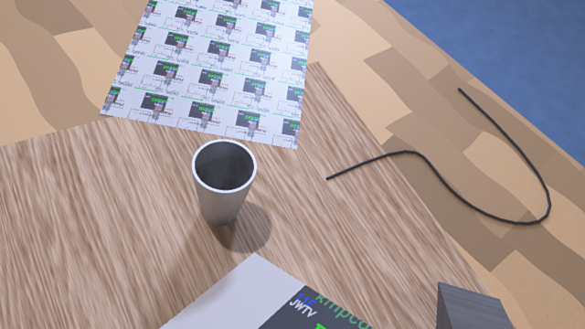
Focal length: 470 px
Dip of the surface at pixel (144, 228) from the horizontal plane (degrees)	0
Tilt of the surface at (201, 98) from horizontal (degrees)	0
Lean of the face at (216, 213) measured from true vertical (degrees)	8
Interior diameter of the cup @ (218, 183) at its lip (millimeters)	48
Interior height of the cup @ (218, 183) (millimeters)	75
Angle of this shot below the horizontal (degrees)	54
